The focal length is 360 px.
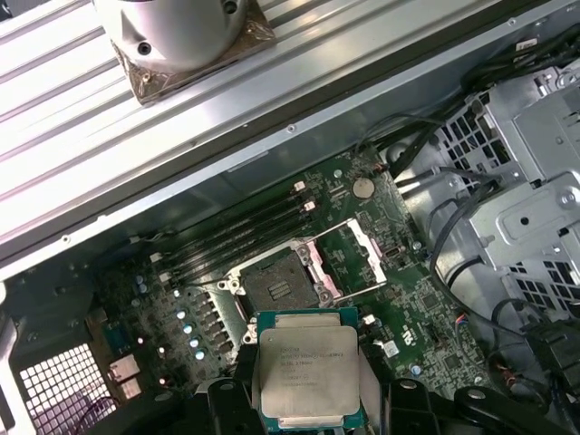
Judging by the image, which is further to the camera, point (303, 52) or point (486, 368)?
point (303, 52)

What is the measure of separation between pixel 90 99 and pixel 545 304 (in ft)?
1.597

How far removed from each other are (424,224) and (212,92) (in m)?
0.255

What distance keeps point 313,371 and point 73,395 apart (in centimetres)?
21.0

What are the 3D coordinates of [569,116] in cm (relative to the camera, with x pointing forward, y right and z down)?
(26.1, 20.7, -7.7)

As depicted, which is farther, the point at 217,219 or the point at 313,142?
the point at 217,219

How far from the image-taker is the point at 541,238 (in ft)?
0.842

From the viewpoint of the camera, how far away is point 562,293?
0.284 meters

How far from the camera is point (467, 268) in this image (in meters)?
0.348

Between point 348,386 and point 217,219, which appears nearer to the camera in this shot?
point 348,386

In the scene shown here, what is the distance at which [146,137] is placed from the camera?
373mm

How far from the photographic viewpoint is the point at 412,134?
1.186 feet

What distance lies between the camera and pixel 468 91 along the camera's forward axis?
29.4 centimetres

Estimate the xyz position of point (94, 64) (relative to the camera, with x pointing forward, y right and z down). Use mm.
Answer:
(383, -208, -169)

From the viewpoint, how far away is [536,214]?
258mm

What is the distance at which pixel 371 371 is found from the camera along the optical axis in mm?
133

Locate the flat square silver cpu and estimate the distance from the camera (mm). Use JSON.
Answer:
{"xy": [308, 372], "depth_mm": 152}

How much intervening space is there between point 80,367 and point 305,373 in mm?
220
